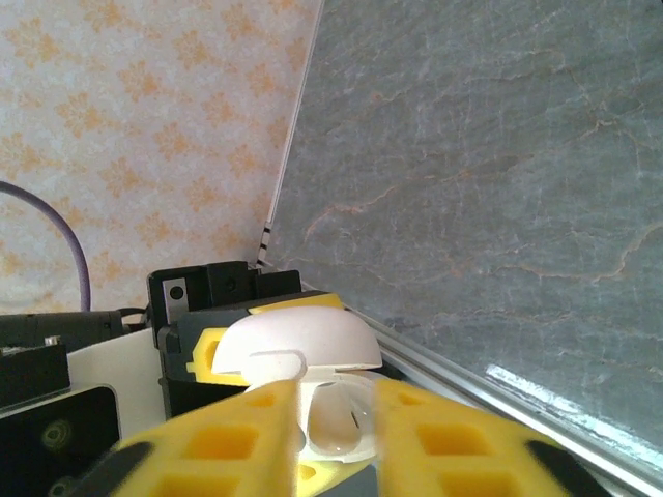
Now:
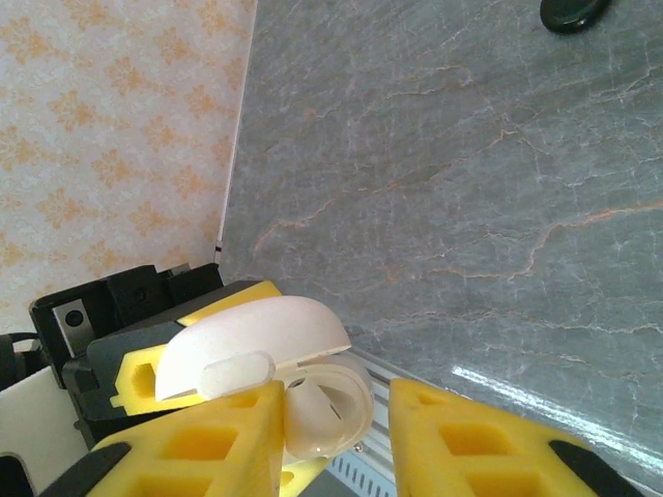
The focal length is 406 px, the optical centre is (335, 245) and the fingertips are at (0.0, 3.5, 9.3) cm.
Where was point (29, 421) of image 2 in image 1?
[127, 368]
